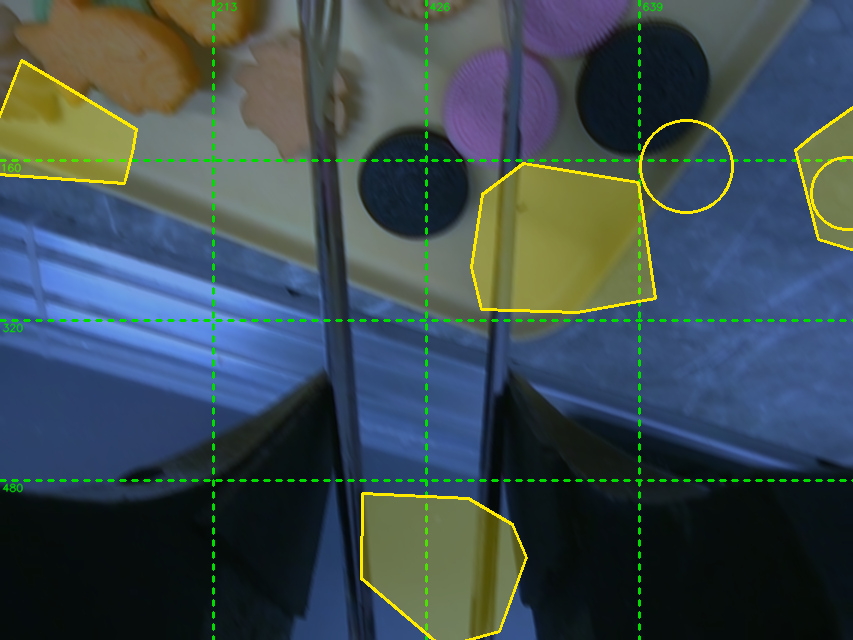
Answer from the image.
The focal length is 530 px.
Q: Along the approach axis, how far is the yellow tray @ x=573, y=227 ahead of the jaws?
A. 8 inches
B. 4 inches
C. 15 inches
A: B.
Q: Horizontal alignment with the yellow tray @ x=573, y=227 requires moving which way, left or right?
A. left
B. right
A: B.
